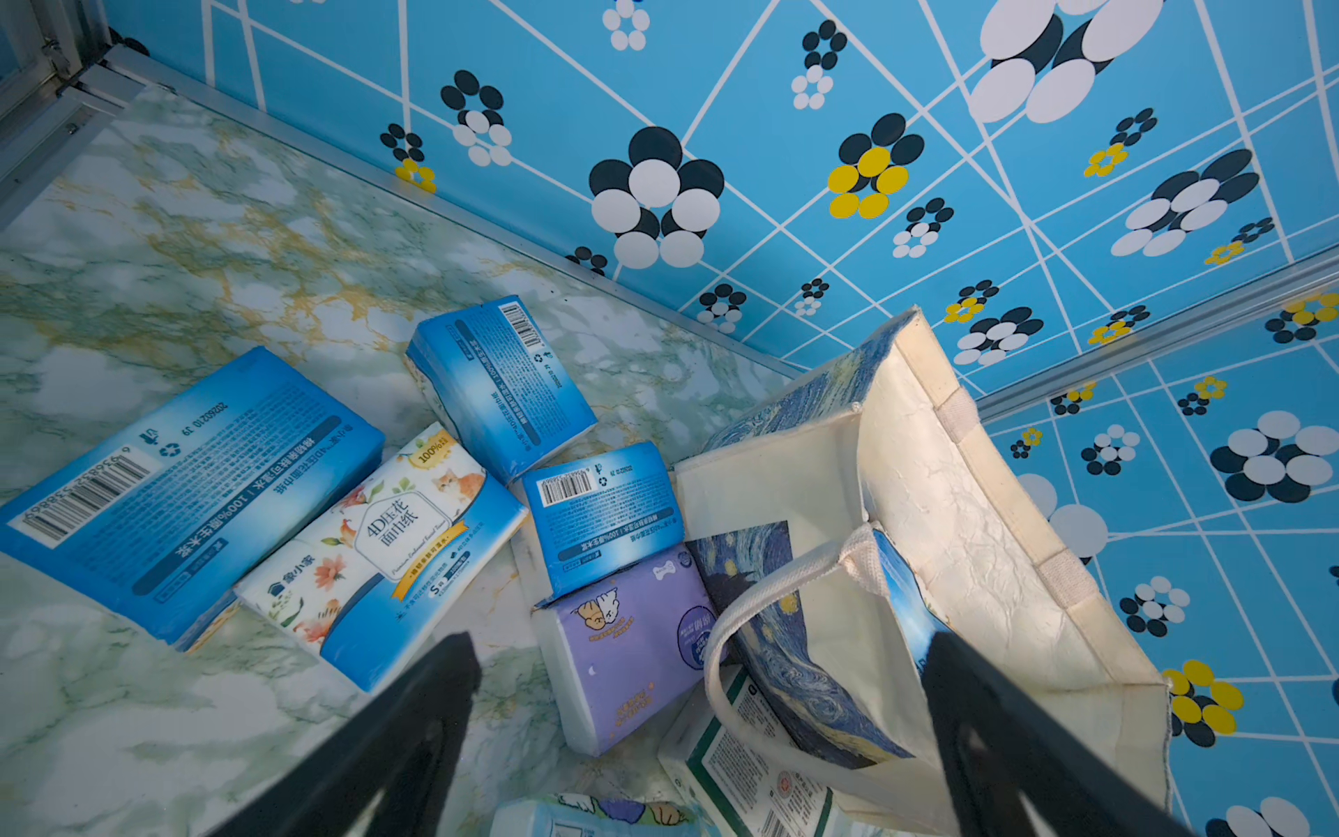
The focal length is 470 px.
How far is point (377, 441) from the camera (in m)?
0.309
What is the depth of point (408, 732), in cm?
8.1
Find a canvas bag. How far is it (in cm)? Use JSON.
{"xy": [886, 455], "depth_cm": 43.1}
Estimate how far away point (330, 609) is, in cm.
25.9
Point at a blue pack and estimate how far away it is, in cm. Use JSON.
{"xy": [164, 513], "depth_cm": 23.6}
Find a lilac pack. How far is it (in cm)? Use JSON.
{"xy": [621, 635], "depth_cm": 36.2}
